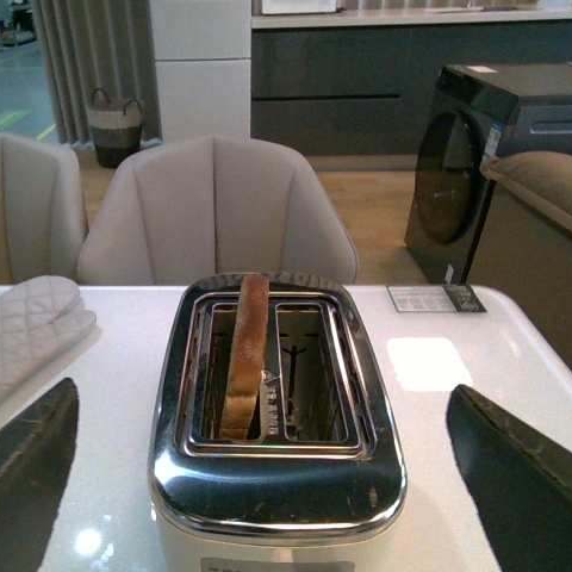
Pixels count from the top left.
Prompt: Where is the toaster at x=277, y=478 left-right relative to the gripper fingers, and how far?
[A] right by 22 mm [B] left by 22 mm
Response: A

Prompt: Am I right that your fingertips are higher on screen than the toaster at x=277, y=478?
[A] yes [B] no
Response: A

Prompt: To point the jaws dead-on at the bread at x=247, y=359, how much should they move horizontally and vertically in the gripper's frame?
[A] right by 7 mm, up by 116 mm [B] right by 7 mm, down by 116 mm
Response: B

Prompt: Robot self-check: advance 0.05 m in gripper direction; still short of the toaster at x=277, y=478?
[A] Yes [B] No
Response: A

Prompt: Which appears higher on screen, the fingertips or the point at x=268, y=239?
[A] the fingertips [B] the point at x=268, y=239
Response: B

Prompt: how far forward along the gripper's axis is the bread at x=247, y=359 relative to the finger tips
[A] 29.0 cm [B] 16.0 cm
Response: B

